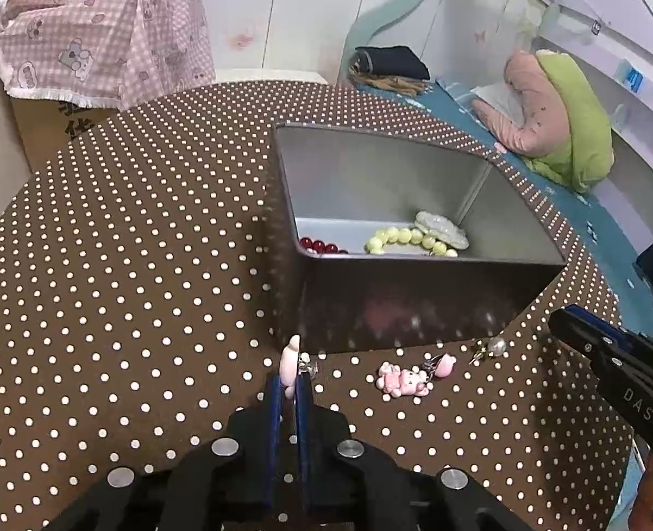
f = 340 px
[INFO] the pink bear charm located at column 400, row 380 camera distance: 15.5 centimeters.
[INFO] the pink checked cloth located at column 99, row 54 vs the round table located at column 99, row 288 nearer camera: The round table.
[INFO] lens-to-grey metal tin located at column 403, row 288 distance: 13.0 centimeters.
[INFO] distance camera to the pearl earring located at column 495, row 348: 18.0 centimeters.
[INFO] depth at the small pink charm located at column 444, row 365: 16.0 centimeters.
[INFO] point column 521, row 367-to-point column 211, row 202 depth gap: 3.4 centimeters.
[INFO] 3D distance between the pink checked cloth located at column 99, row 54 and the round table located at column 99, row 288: 79.3 centimeters.
